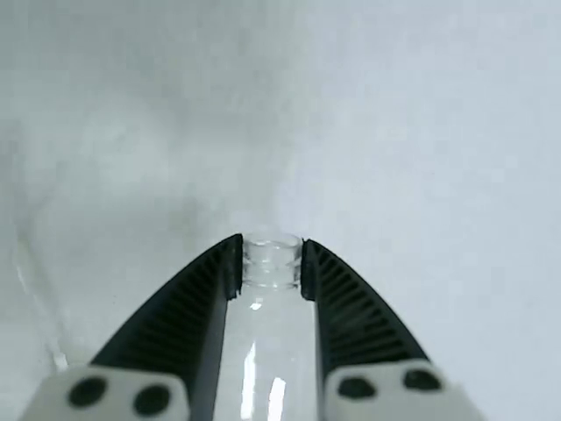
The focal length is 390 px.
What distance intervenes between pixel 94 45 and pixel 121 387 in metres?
0.116

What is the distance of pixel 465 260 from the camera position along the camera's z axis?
0.614ft

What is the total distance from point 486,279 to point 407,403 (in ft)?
0.462

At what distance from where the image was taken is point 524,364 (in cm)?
21.8

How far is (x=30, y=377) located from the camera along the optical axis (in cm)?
17.7

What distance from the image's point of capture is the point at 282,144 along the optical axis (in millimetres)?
157

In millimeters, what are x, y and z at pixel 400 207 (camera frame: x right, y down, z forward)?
(48, -2, 172)

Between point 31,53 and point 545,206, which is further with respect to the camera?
point 545,206

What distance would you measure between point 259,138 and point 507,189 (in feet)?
0.368

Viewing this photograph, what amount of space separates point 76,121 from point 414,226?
0.143 metres

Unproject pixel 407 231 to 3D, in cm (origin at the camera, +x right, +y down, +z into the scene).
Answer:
(5.3, 0.9, 17.7)

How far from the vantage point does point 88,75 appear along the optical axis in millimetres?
140

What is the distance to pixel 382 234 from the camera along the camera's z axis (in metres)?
0.175

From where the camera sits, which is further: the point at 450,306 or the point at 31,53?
the point at 450,306

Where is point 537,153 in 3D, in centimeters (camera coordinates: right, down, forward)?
(10.8, -2.5, 17.2)

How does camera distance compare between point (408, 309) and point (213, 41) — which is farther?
point (408, 309)

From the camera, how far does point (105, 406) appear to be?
2.74 inches

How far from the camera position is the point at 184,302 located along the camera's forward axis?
0.103 m

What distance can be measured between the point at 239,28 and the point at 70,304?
13.2 cm

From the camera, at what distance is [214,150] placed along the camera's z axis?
0.511 feet

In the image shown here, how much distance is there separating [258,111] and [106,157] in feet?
0.198
